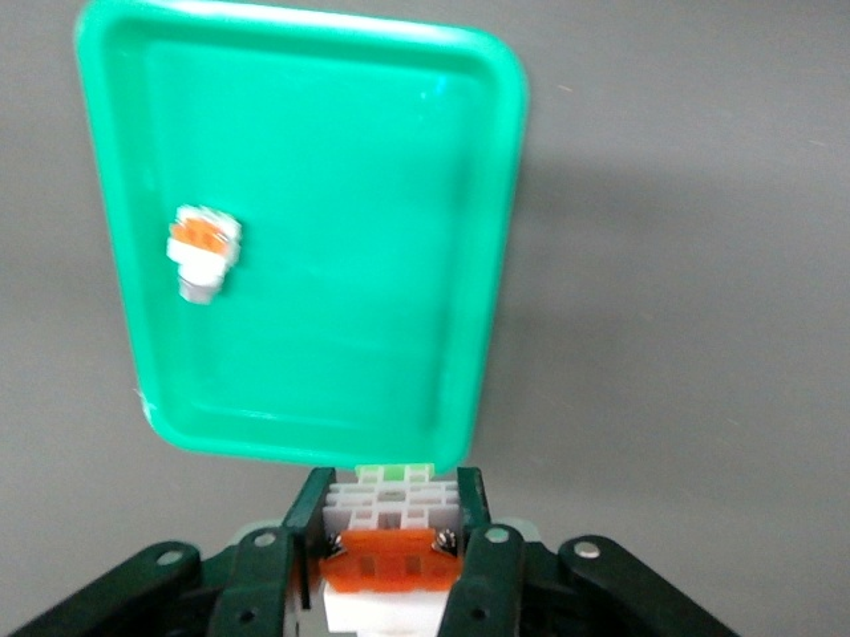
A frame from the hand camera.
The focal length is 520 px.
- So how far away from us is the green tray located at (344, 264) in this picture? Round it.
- Approximately 38 cm.
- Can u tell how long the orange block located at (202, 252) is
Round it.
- It measures roughly 7 cm.
